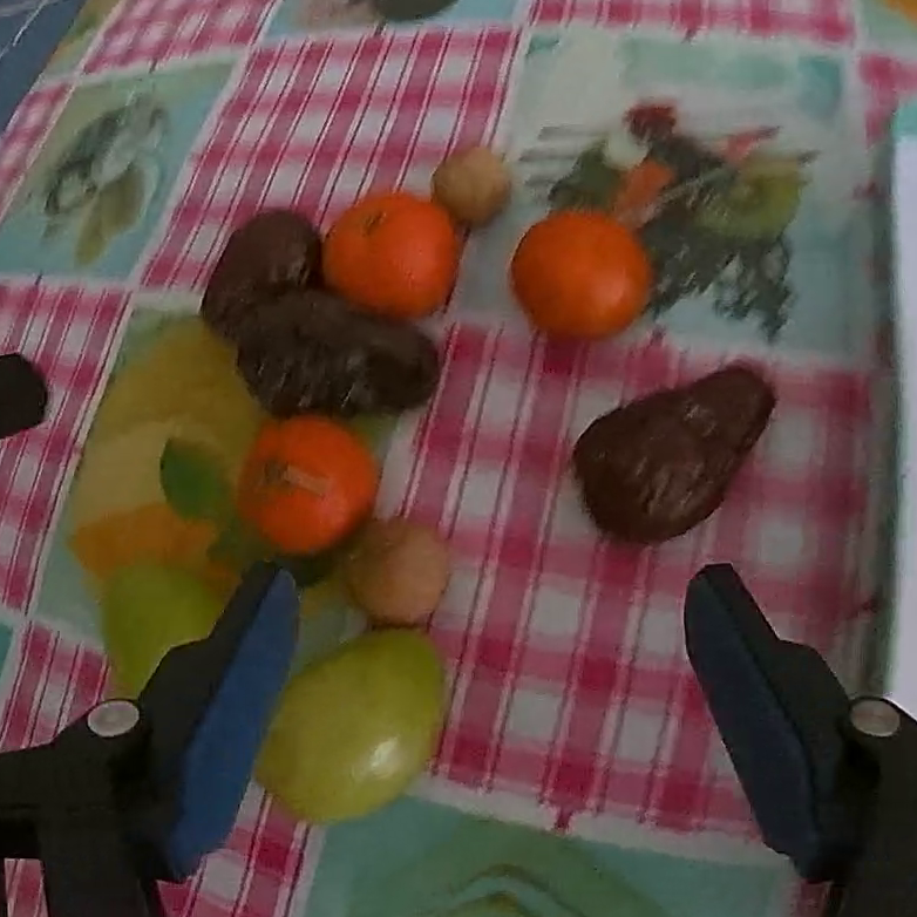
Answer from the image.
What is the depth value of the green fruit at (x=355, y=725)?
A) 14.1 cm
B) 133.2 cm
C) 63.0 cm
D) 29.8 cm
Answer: A
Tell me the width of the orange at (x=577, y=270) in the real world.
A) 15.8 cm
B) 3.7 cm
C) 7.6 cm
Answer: B
